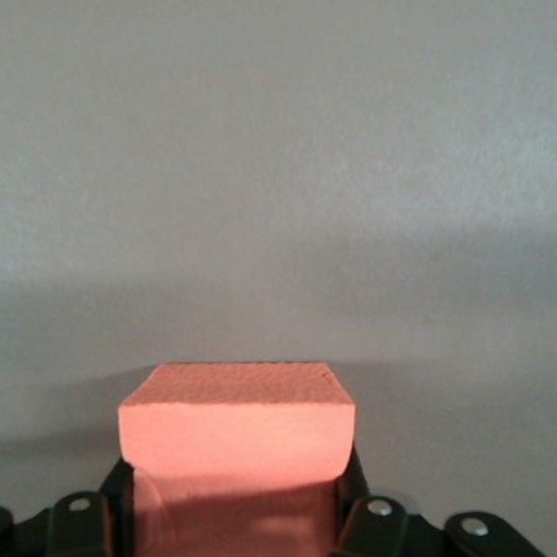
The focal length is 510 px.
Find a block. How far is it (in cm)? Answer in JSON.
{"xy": [237, 449], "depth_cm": 13.0}
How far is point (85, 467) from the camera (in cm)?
18.3
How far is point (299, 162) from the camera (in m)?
0.180
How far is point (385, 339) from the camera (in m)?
0.186
